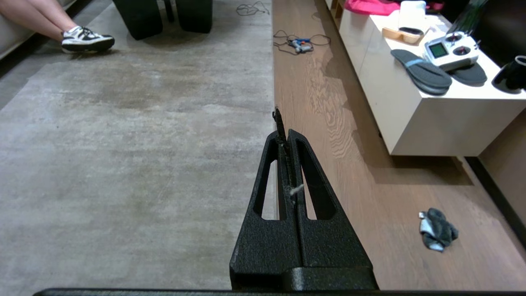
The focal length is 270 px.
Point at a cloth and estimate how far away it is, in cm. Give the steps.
Position in the image: (437, 235)
Endpoints: (422, 239), (446, 219)
Apparent size = sqrt((446 - 422)^2 + (239 - 219)^2) = 31 px
True size ≈ 11.3 cm
Distance from the camera = focal length * true size / apparent size = 270 * 11.3 / 31 = 98.4 cm
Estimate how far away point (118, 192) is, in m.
1.07
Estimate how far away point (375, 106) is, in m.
1.25
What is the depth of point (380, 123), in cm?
119.5
